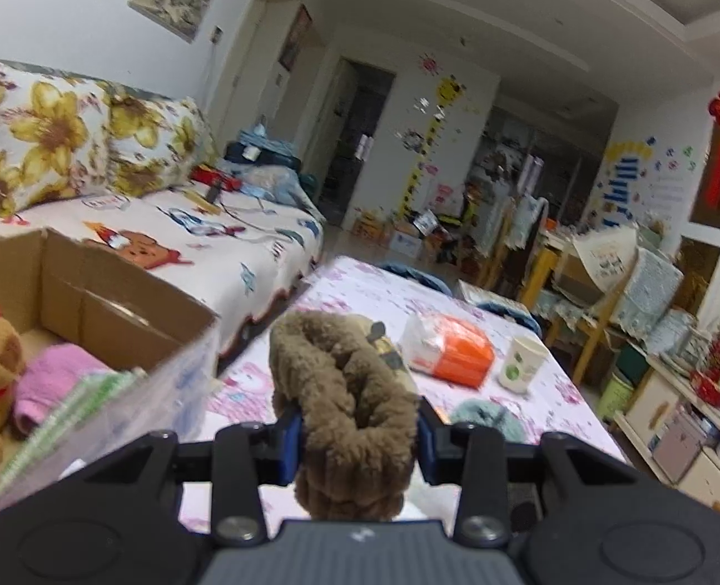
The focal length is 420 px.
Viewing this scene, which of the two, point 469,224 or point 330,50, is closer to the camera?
point 330,50

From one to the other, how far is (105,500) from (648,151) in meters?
3.12

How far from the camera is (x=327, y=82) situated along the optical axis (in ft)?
11.85

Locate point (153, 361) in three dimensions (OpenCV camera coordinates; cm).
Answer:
(-15.0, 4.9, 27.4)

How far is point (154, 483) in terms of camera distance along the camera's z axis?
0.07 metres

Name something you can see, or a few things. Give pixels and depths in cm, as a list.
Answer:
- brown plush toy (350, 403): 11.4 cm
- open cardboard box (103, 298): 27.9 cm
- pink cloth (52, 381): 20.4 cm

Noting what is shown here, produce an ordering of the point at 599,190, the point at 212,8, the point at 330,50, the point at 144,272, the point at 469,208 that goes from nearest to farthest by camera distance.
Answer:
the point at 144,272 → the point at 212,8 → the point at 599,190 → the point at 330,50 → the point at 469,208

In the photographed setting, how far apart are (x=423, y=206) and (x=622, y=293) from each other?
100.21 inches

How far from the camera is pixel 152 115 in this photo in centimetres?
113.7

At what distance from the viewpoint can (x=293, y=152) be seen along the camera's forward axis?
1930 mm

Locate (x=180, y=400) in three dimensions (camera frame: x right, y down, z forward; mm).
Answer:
(-106, 63, 224)

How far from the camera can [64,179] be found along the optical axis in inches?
30.79

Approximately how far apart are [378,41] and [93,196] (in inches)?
136.64

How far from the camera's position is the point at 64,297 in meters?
0.28

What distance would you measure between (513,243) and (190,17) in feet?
6.47

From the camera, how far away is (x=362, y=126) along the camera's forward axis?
4.27m

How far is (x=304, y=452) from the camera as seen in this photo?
10.5 cm

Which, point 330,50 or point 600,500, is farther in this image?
point 330,50
